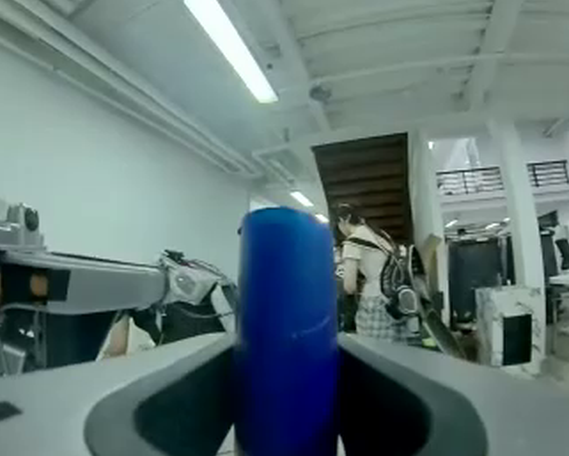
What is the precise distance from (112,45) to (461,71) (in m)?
3.403

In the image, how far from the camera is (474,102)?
241.0 centimetres

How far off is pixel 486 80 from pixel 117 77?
11.372ft

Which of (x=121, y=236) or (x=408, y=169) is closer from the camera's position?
(x=121, y=236)

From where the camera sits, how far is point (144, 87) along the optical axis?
1970 millimetres

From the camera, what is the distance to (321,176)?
4057mm

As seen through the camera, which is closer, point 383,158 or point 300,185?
point 383,158

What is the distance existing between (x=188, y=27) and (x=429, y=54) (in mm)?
2167

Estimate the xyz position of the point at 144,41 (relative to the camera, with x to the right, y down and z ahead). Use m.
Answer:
(-1.210, -1.569, 1.813)

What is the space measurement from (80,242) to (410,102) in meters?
3.731

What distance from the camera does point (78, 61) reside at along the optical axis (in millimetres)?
1470

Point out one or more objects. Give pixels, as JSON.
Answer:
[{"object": "bottle", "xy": [284, 417]}]

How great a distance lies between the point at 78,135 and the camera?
1.935m

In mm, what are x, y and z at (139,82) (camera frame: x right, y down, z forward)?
(-1243, -1213, 1906)

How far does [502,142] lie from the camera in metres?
2.438

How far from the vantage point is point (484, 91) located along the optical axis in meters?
2.240

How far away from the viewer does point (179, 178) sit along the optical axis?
3175 millimetres

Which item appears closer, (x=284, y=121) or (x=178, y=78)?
(x=178, y=78)
